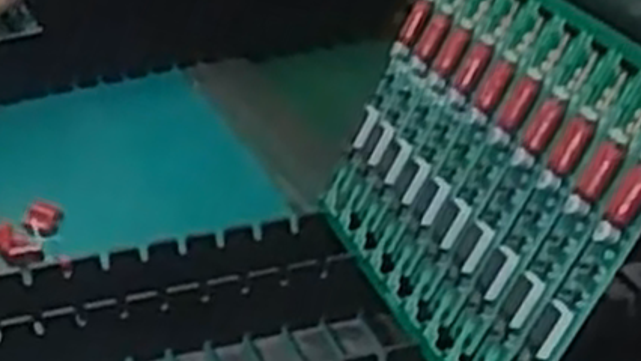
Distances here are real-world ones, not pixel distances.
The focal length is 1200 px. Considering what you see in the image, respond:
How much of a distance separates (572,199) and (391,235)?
98 millimetres

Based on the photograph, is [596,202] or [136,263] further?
[136,263]

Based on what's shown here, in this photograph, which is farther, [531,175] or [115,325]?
[115,325]

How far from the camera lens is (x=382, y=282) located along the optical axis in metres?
0.445

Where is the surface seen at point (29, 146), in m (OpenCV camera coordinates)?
(-0.159, -0.019, 0.646)

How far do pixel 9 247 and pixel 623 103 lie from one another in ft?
0.931

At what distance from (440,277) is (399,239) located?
0.111 feet

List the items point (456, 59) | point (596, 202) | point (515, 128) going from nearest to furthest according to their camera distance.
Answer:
point (596, 202) < point (515, 128) < point (456, 59)

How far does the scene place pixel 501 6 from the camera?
0.435 meters

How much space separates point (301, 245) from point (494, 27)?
11.2cm

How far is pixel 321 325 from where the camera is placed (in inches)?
18.55

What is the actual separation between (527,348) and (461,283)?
0.043 m

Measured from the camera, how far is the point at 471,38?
0.438 metres

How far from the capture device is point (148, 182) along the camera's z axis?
63.9cm

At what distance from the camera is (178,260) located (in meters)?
0.474

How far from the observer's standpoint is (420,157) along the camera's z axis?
0.443 metres

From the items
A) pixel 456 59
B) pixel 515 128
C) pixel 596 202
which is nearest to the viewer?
pixel 596 202

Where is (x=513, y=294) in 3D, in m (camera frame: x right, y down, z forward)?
(0.059, 0.035, 0.378)

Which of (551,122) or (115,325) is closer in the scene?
(551,122)

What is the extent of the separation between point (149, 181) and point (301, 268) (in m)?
0.204

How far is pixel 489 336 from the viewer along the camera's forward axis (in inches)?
15.12

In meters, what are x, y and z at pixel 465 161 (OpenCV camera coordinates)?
(0.050, -0.006, 0.422)

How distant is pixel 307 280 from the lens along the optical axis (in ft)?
1.509
